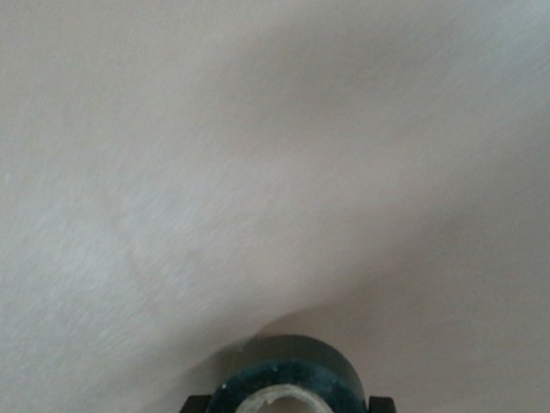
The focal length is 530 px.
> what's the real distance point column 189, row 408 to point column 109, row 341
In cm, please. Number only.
3.9
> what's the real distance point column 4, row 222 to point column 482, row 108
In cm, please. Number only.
15.0
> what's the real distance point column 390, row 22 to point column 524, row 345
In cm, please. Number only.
11.0
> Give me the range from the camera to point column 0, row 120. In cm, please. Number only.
16.6
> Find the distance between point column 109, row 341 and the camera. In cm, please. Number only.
17.0
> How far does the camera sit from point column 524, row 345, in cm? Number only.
16.1
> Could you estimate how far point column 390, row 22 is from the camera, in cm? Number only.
15.5
